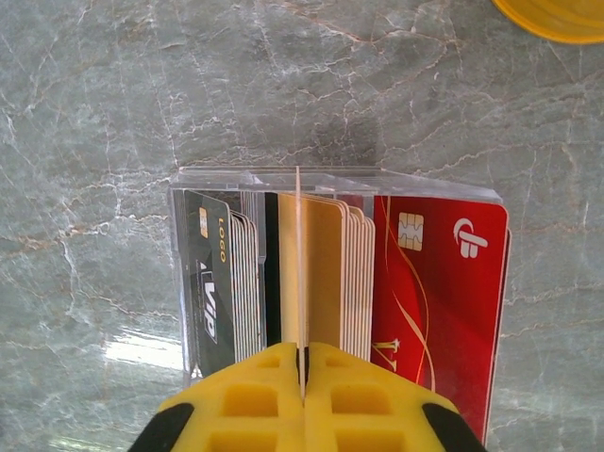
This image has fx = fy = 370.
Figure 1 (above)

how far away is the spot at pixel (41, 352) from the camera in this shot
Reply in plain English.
7.7 inches, roughly.
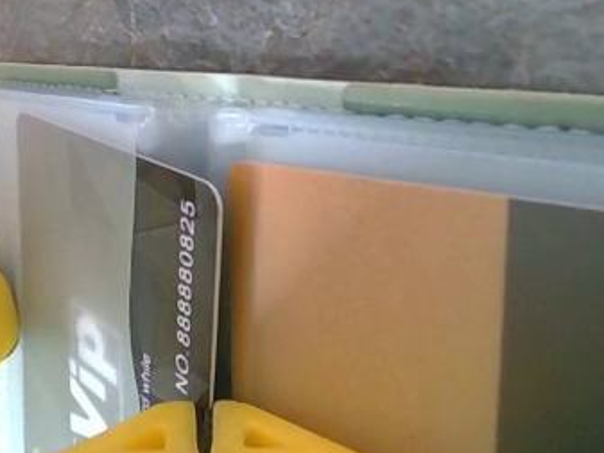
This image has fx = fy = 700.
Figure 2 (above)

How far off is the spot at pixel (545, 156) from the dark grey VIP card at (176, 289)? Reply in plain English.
Around 1.9 inches, point to point.
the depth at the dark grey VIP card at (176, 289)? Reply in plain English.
Approximately 3.7 inches.
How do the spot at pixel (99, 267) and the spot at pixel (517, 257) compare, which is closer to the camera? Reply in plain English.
The spot at pixel (517, 257) sits closer.
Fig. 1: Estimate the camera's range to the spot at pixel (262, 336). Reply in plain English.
Maybe 4.9 inches.
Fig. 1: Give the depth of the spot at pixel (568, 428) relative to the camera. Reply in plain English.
That's 6.9 inches.
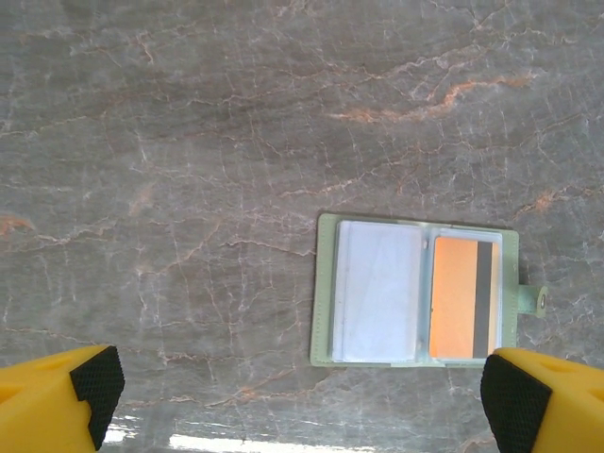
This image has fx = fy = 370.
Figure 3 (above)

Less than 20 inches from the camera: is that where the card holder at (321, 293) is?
Yes.
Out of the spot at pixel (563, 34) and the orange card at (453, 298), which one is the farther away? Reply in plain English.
The spot at pixel (563, 34) is further away.
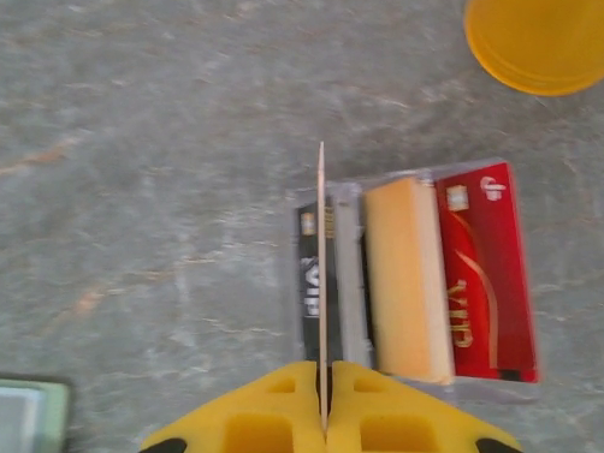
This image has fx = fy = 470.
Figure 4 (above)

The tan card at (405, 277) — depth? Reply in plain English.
Maybe 8.1 inches.
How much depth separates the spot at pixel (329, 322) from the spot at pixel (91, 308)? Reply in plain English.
It's 2.8 inches deeper.
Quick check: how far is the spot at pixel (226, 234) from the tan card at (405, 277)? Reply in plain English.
Looks like 4.7 inches.
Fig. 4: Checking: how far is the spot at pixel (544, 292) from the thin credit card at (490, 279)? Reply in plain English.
My estimate is 2.9 inches.
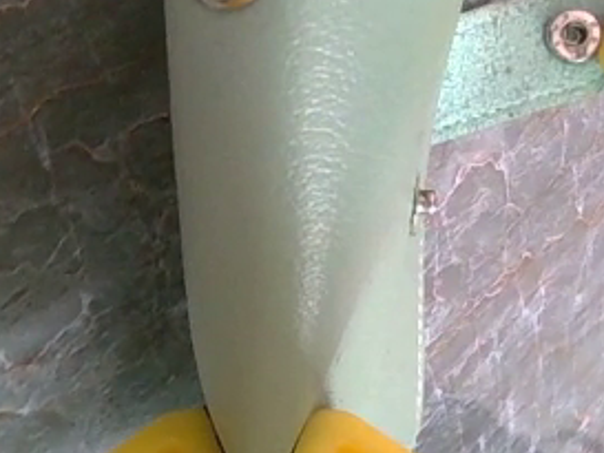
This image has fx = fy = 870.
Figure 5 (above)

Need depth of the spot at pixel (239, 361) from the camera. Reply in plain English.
It's about 3.3 inches away.
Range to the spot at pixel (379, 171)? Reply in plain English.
The camera is 3.4 inches from the spot at pixel (379, 171).
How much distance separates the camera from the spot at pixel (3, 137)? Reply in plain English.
I'd say 3.8 inches.
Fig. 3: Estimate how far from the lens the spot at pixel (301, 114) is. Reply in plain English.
10.4 inches from the camera.
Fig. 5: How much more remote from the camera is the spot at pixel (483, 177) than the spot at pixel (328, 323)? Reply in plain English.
by 3.8 inches
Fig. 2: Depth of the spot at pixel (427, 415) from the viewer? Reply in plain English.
That's 3.1 inches.
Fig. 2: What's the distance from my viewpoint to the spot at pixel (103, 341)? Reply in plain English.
Somewhere near 4.3 inches.
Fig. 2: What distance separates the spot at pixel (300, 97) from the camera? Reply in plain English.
Looks like 3.4 inches.
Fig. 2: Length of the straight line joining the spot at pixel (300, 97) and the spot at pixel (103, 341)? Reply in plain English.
Around 2.1 inches.
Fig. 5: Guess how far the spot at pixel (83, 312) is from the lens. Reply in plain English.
Somewhere near 4.5 inches.
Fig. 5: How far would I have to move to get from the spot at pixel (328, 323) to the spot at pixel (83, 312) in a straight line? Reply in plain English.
Roughly 1.7 inches in a straight line.
